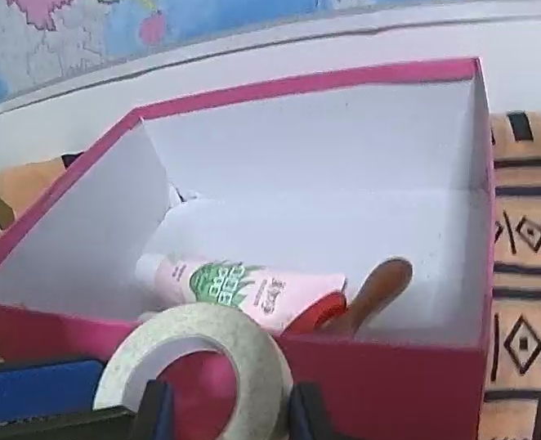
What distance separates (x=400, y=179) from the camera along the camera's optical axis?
0.385 meters

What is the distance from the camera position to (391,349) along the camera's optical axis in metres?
0.147

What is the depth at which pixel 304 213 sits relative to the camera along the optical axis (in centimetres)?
40.4

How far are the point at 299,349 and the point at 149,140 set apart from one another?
0.328m

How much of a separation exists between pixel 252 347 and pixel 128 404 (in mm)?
41

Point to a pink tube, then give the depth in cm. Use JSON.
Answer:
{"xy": [248, 285], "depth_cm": 31.6}

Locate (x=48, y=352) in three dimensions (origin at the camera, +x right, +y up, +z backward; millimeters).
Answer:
(-118, -69, -243)

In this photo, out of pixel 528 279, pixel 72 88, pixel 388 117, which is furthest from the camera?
pixel 72 88

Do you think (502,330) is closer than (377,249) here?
Yes

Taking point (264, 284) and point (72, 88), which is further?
point (72, 88)

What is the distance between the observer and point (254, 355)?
127 mm

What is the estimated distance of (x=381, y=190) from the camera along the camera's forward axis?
39.7 cm

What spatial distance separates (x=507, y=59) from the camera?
0.330 metres

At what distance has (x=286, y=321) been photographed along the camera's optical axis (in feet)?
0.969

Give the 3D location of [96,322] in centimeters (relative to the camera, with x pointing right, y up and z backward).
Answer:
(-7.2, -4.2, -19.7)

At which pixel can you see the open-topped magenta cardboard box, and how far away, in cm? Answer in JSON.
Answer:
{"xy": [379, 403], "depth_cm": 16.6}

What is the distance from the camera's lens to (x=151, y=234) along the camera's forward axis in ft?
1.463

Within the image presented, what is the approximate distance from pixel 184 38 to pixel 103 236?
0.623 feet

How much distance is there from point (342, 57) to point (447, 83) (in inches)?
3.81
